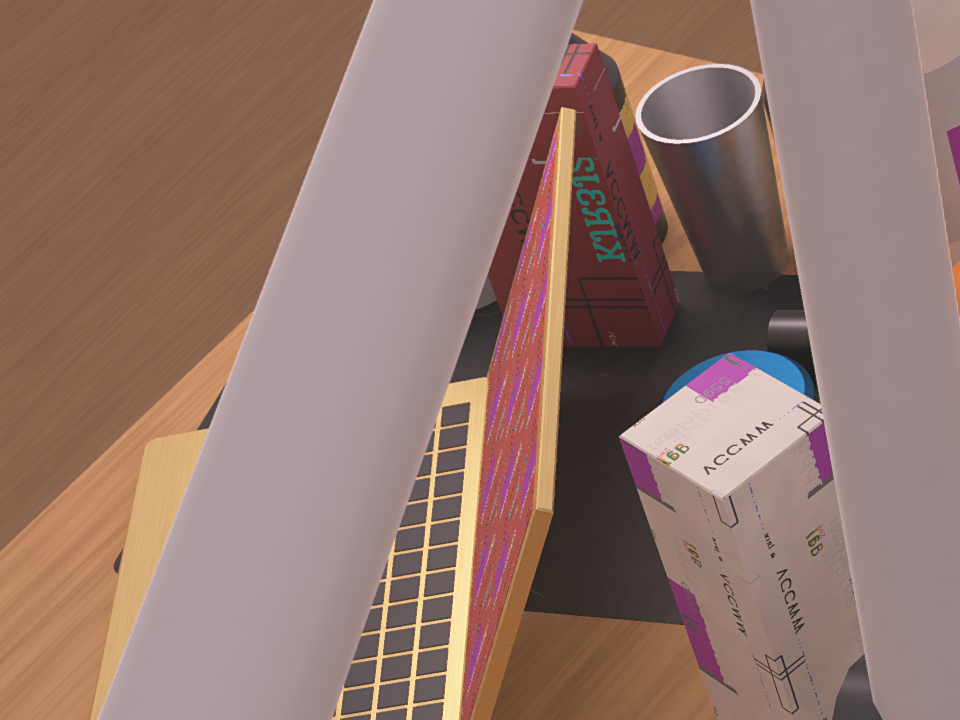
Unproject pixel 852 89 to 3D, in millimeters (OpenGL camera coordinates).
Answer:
(137, 100, -1217)

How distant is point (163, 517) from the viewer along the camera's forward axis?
5.958ft

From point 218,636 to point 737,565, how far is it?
602 mm

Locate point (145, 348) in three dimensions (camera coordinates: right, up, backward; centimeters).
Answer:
(-32.2, 1.1, -318.3)

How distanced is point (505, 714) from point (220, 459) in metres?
0.76

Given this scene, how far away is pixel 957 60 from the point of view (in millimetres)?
1694

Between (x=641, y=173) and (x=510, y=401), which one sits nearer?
(x=510, y=401)

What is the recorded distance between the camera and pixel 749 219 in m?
1.80

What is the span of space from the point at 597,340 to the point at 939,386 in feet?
1.86

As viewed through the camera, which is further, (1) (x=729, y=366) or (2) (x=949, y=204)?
(2) (x=949, y=204)

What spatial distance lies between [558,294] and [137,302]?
1.69 m

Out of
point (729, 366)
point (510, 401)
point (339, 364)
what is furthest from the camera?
point (510, 401)

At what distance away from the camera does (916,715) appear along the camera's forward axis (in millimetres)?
1354

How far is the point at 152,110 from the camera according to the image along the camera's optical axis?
11.500 feet

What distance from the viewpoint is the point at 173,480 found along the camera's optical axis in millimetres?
1838

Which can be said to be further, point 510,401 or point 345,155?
point 510,401

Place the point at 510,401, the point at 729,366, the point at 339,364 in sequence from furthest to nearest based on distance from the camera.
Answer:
the point at 510,401 → the point at 729,366 → the point at 339,364

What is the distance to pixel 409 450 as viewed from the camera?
0.91 metres

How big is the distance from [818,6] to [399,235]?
12.92 inches

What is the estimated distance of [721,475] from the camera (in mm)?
1423

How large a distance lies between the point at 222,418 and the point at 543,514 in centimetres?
57.9

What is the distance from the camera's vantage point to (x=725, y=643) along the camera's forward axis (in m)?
1.51

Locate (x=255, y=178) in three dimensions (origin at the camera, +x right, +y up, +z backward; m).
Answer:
(-0.228, 0.184, -3.351)
